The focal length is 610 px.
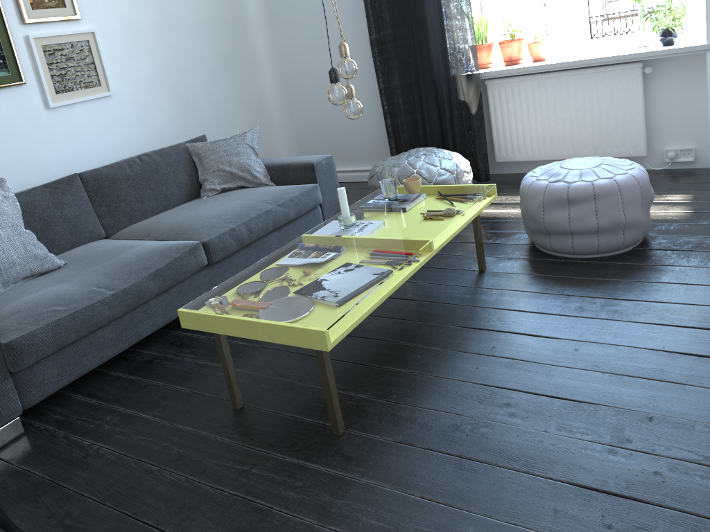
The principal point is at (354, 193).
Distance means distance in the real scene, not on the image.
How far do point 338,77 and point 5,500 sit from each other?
1.70m

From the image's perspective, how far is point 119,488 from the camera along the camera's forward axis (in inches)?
71.1

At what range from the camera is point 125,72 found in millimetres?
3882

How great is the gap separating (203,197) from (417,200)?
7508 millimetres

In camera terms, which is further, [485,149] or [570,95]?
[485,149]

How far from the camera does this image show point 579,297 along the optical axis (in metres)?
2.46

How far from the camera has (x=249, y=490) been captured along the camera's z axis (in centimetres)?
170

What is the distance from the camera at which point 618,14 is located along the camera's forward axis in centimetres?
412

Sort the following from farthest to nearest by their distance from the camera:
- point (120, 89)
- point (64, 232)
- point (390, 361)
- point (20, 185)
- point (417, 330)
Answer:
point (120, 89) > point (20, 185) > point (64, 232) > point (417, 330) > point (390, 361)

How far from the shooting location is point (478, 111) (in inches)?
164

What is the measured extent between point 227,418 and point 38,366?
75 cm

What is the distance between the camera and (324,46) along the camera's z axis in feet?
15.9

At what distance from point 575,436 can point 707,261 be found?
130 cm

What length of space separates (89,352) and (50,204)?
99 cm

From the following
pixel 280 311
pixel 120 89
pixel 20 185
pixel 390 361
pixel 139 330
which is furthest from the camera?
pixel 280 311

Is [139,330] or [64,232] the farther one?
[64,232]

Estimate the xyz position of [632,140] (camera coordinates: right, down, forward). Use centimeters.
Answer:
(176, -34, 387)

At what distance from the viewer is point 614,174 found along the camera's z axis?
278 cm

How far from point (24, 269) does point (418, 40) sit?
2843 mm

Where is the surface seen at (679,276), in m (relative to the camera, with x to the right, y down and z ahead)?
(1.31, 0.34, 2.47)

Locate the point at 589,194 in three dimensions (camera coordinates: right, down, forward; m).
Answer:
(1.04, 0.01, 2.70)

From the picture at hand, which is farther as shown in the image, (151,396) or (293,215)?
(293,215)

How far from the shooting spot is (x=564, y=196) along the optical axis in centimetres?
274
